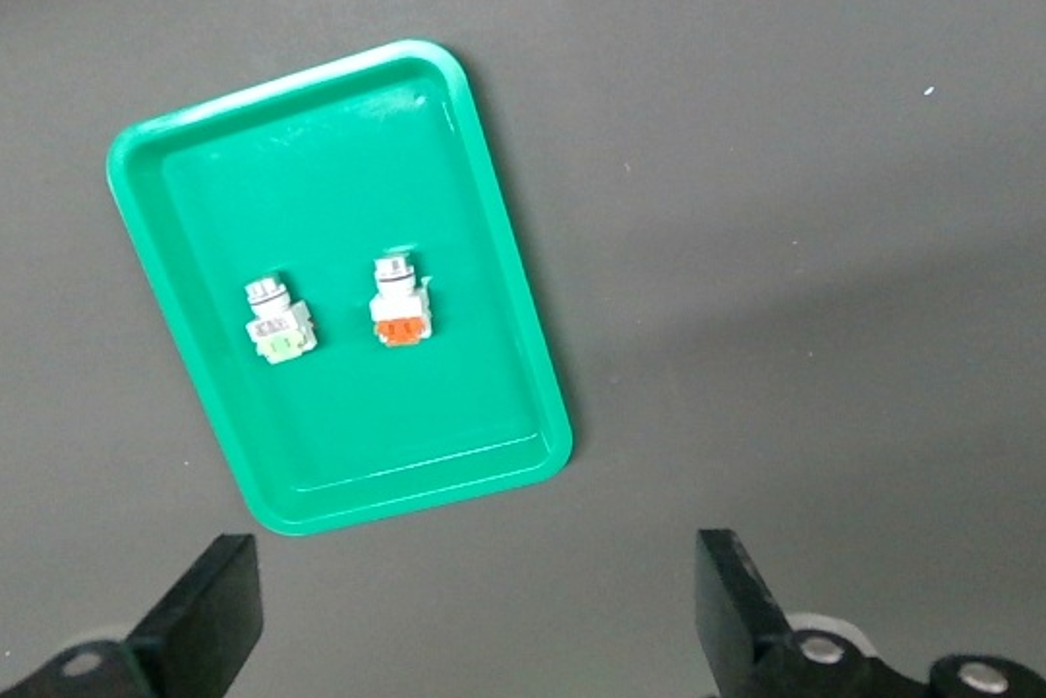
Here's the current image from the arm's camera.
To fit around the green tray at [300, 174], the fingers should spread 26.6 centimetres.
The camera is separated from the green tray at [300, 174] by 54.2 centimetres.
